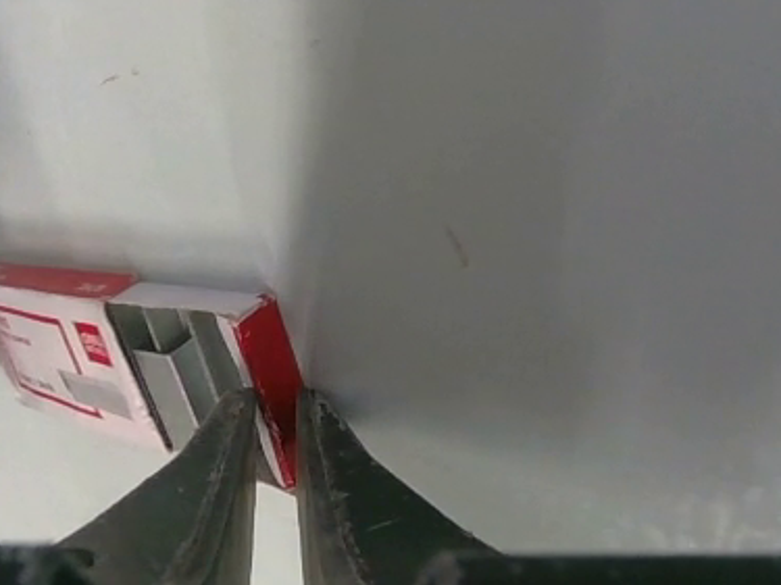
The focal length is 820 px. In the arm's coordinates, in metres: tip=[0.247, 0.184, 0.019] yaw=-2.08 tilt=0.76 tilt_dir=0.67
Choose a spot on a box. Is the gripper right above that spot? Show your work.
Box: pixel (117, 352)
Going straight down, the gripper lands at: (275, 403)
Gap right in the picture ≈ -0.030 m
Gap up in the picture ≈ 0.003 m
Picture right, in the arm's axes = (cos(yaw), sin(yaw)) = (cos(-2.08), sin(-2.08)) = (-0.487, -0.873)
Picture up, in the arm's axes = (-sin(yaw), cos(yaw)) = (0.873, -0.487)
Move = gap right * picture right + gap up * picture up = -0.030 * (-0.487, -0.873) + 0.003 * (0.873, -0.487) = (0.017, 0.025) m
Goal = tip + move = (0.247, 0.184) + (0.017, 0.025) = (0.264, 0.209) m
Length of the move = sqrt(0.017^2 + 0.025^2) = 0.030 m
Lined up (within 0.02 m)? 0.030 >= 0.02, so no
